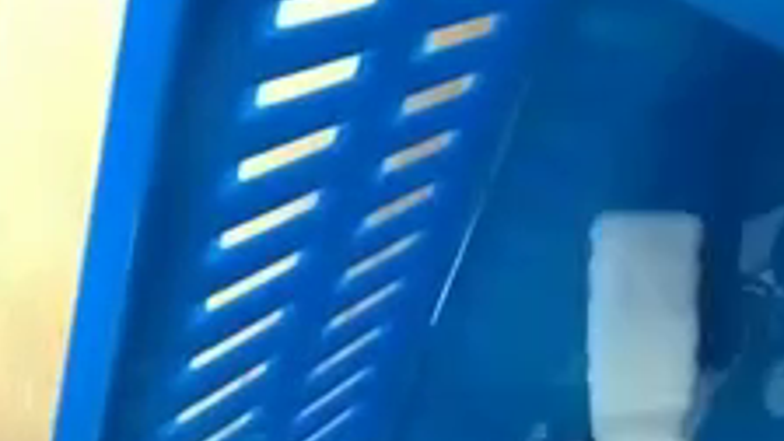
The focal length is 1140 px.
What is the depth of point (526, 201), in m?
0.136
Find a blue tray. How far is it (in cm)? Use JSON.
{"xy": [316, 138], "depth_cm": 10.4}
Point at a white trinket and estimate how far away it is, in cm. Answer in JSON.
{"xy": [638, 369], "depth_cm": 12.6}
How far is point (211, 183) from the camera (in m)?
0.090
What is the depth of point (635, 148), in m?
0.128
